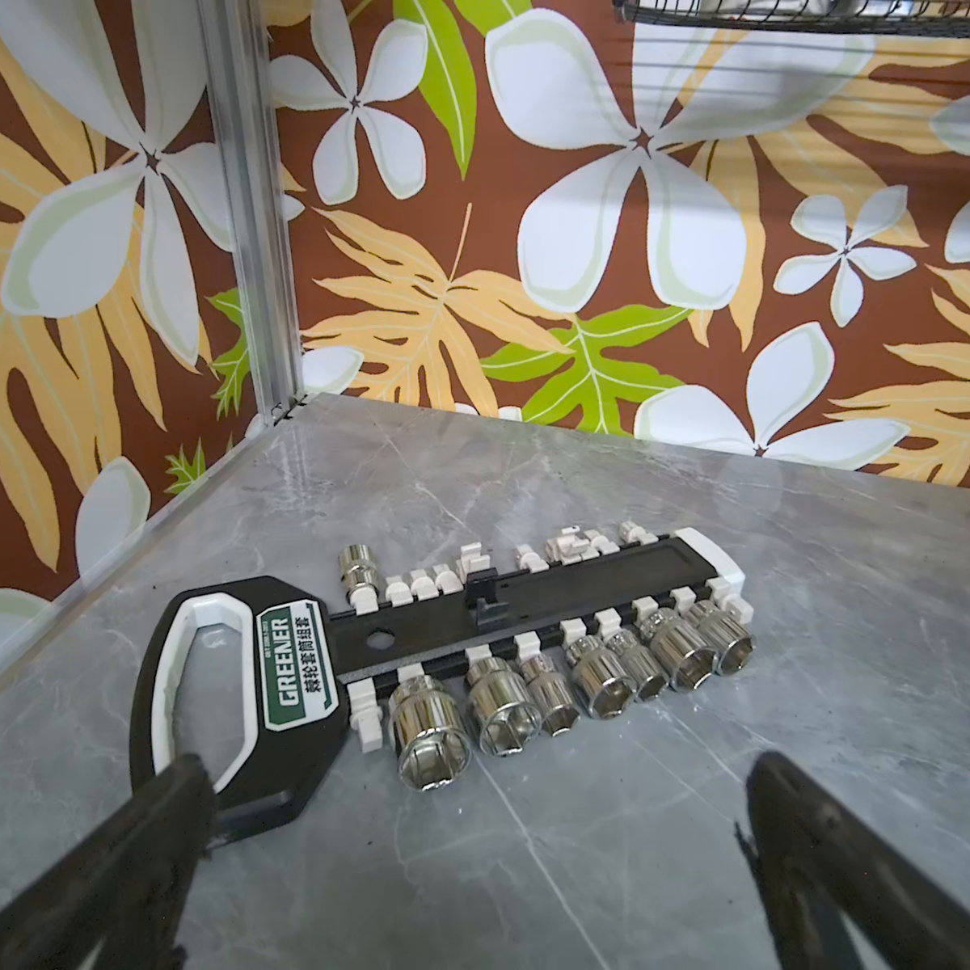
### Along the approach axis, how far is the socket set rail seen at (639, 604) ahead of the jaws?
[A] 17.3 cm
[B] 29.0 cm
A

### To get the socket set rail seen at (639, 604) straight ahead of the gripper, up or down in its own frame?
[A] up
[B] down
B

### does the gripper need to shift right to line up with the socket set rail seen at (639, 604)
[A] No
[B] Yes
B

